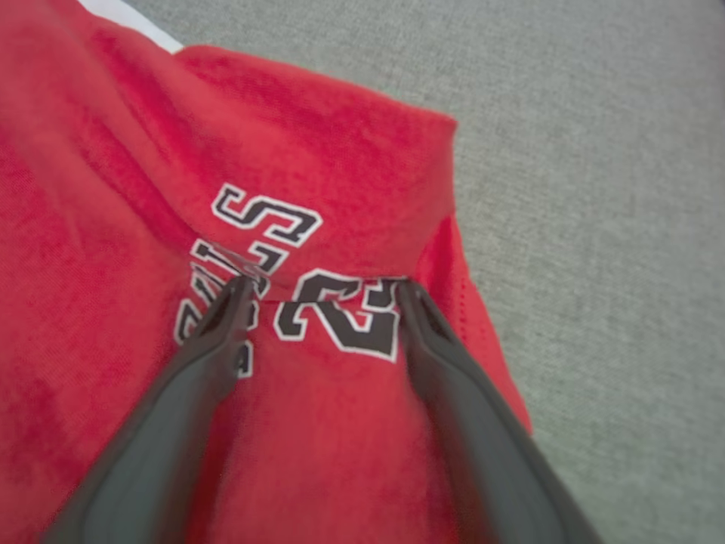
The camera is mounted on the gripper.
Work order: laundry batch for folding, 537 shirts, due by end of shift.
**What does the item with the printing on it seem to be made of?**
Soft cloth

**Tell which is farther away: the point at (724, 176) or the point at (509, 330).**
the point at (724, 176)

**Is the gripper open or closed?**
It is open.

**Is the point at (714, 271) farther from the camera than the printed lettering at (340, 316), or is it the other way around?**
the point at (714, 271)

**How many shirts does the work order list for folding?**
537 shirts

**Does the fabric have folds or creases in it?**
Yes, the fabric is folded and creased.

